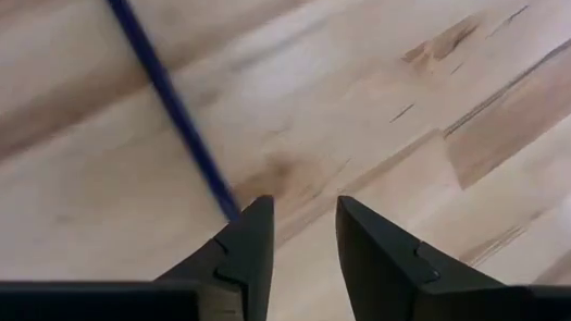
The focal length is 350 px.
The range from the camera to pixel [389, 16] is 175mm.
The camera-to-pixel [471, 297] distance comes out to 48mm.
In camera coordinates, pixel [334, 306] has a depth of 191mm.
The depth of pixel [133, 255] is 155mm.
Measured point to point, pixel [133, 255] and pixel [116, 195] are 28mm apart.
